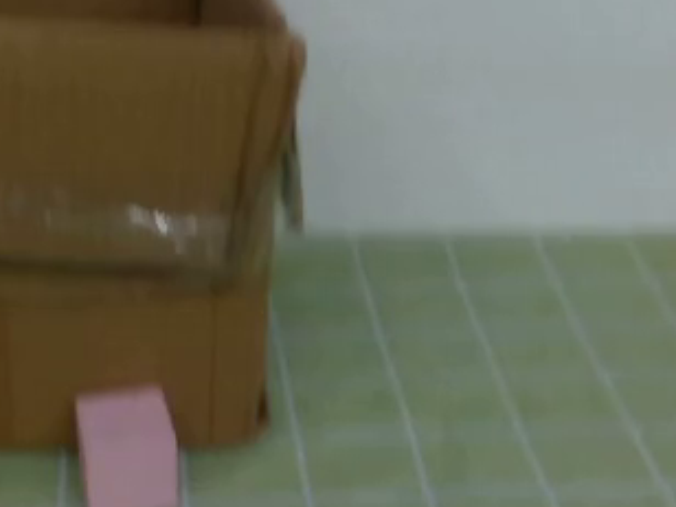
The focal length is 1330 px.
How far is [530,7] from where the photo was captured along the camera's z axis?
695 mm

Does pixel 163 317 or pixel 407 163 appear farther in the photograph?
pixel 407 163

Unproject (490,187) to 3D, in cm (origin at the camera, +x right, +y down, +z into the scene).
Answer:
(8.4, -3.6, 74.7)

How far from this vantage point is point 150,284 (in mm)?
503

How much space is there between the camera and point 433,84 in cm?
70.9

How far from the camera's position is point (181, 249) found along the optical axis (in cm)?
49.5

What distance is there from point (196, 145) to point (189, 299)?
6.8 cm

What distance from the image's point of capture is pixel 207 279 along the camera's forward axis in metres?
0.508

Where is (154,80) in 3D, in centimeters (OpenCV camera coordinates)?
(-6.2, -5.9, 45.7)

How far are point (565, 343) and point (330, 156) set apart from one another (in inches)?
6.49

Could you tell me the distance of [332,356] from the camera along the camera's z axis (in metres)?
0.626

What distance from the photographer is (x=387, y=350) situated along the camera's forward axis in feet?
2.085

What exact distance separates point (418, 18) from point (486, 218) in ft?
0.416

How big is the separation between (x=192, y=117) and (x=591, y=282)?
308mm

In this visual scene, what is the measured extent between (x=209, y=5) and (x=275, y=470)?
0.693 feet

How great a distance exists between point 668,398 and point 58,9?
334 millimetres

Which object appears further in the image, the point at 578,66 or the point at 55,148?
the point at 578,66

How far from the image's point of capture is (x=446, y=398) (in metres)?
0.604

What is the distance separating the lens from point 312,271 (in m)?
0.694

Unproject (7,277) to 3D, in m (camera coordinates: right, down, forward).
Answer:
(-0.122, 0.009, 0.489)
